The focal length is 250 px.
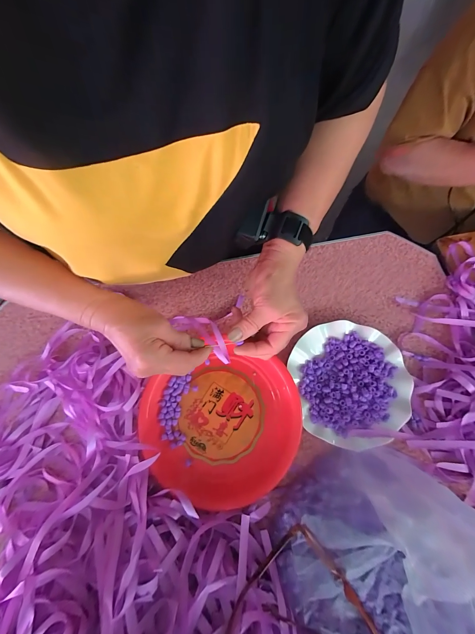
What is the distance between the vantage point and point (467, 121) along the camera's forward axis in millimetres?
464

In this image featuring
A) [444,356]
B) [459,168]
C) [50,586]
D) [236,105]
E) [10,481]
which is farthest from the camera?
[459,168]

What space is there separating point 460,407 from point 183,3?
526 mm

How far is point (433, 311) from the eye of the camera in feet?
1.439

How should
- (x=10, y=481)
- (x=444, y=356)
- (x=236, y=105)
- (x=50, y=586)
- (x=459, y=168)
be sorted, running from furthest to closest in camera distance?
(x=459, y=168) > (x=444, y=356) > (x=10, y=481) > (x=50, y=586) > (x=236, y=105)

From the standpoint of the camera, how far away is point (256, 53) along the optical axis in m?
0.150

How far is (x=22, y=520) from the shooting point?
1.084 ft

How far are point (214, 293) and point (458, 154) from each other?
1.724 feet

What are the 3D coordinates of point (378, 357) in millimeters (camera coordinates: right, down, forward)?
(219, 63, 393)

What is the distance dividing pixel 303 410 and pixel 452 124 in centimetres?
58.5

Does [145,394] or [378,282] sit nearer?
[145,394]

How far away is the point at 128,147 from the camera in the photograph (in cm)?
16.4

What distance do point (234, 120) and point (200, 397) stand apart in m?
0.346

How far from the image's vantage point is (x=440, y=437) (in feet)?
1.215

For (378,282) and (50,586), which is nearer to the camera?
(50,586)

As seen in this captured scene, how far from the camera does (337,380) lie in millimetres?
391

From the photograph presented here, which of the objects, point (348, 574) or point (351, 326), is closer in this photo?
point (348, 574)

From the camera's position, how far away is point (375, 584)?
288mm

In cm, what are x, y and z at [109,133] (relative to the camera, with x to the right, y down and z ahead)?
(-7.9, -11.3, 15.6)

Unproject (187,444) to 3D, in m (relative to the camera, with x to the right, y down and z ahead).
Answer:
(-0.074, 0.189, 0.376)

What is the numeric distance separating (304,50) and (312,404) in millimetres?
379

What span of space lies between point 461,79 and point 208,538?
79.4 cm

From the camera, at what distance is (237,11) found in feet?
0.438
